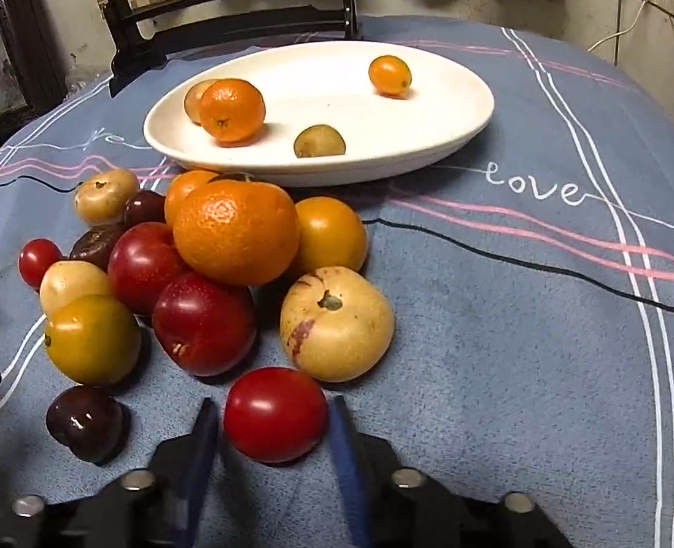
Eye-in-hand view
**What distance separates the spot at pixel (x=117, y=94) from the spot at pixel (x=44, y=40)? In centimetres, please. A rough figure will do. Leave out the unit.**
125

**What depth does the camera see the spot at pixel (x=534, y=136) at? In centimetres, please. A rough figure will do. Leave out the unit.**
24

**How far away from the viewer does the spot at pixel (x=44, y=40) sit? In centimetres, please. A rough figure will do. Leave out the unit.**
98

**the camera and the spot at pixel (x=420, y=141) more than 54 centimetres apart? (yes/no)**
No

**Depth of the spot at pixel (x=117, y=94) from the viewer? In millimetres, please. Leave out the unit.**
435

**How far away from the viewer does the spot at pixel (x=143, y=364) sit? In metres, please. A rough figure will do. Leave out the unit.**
0.14

